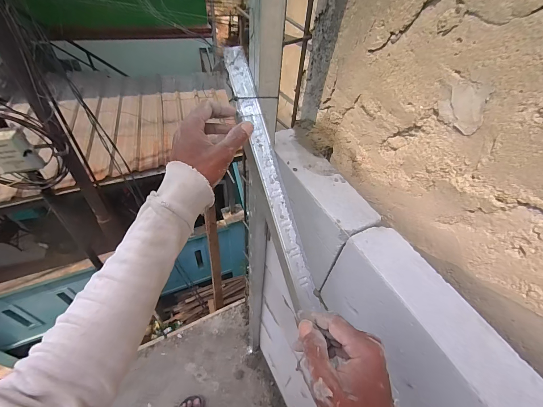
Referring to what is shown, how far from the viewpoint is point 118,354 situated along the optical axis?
0.959ft

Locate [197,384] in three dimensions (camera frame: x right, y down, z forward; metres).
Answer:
(-0.355, 0.864, 1.307)

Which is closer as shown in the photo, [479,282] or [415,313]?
[415,313]

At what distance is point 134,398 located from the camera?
48.47 inches

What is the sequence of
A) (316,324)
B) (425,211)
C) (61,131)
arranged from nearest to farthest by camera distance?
(316,324) < (425,211) < (61,131)

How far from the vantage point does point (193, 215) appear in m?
0.361

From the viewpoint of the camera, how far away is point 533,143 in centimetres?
26.6

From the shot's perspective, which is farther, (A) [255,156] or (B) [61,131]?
(B) [61,131]

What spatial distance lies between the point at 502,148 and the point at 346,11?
28.5 centimetres

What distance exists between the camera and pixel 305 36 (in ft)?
1.484

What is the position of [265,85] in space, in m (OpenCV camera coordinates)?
(-0.009, -0.176, 0.404)

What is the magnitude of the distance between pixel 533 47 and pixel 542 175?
0.384 ft

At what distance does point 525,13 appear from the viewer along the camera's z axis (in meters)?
0.243

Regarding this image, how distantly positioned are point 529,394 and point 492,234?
0.531 feet

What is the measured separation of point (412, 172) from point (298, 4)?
0.365 m

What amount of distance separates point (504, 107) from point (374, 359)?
284mm

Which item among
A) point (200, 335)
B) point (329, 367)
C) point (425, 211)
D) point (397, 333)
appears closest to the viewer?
point (329, 367)

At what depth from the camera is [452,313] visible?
0.319 meters

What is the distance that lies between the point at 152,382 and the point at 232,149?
1.394m

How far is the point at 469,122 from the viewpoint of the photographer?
1.025 feet

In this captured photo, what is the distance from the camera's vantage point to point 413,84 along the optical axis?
0.354 meters

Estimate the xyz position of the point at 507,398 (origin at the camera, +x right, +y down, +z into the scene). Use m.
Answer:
(0.229, 0.189, 0.269)
